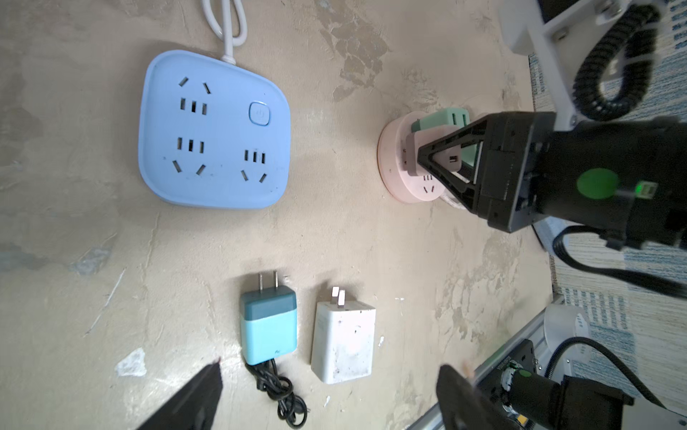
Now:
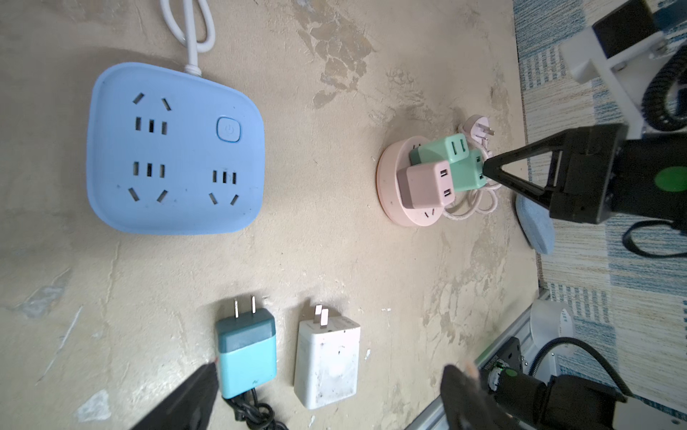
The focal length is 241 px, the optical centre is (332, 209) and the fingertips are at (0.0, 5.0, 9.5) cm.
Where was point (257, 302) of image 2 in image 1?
[279, 279]
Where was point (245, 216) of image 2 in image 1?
[272, 194]
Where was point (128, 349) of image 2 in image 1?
[163, 312]
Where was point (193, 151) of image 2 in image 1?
[228, 131]
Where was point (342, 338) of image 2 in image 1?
[359, 318]
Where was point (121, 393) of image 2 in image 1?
[155, 353]
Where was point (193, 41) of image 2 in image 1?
[229, 35]
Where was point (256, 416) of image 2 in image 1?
[277, 385]
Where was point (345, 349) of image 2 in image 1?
[361, 329]
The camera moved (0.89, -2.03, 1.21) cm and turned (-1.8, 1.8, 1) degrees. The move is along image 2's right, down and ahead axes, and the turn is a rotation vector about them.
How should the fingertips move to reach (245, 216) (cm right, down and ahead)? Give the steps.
Match in image 1: (272, 194)
Lens distortion: small
Corrected for the turn = (272, 194) rotated by (1.8, -1.8, -1) degrees = (263, 187)
Disparity in y = 187 - 216 = -29 px
Pixels from centre = 187 - 209 = -22 px
Depth = (focal length × move down - pixels from centre × move ahead) / disparity = (241 × (-2.03) - (-22) × 1.21) / (-29) = (-489.23 - (-26.62)) / (-29) = -462.61 / (-29) = 16.0 cm
Right of the camera = (x - centre x) × depth / focal length = (245 - 332) × 16.0 / 241 = -5.8 cm
Down from the camera = (y - centre y) × depth / focal length = (216 - 209) × 16.0 / 241 = 0.5 cm
From the fingertips = (right, down, depth) - fingertips = (-5.8, 0.5, 16.0) - (0.0, 5.0, 9.5) = (-5.8, -4.5, 6.5) cm
Is that point where the fingertips would close? no
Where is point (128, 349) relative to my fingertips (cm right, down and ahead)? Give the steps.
Match in image 1: (163, 312)
Lens distortion: small
Corrected for the turn = (163, 312) rotated by (1.8, -1.8, -1) degrees = (156, 308)
Disparity in y = 308 - 349 = -41 px
Pixels from centre = 308 - 209 = 99 px
Depth = (focal length × move down - pixels from centre × move ahead) / disparity = (241 × (-2.03) - 99 × 1.21) / (-41) = (-489.23 - 119.79) / (-41) = -609.02 / (-41) = 14.9 cm
Right of the camera ≈ -12.6 cm
Down from the camera ≈ 8.2 cm
From the fingertips = (right, down, depth) - fingertips = (-12.6, 8.2, 14.9) - (0.0, 5.0, 9.5) = (-12.6, 3.2, 5.4) cm
Is that point where the fingertips would close? no
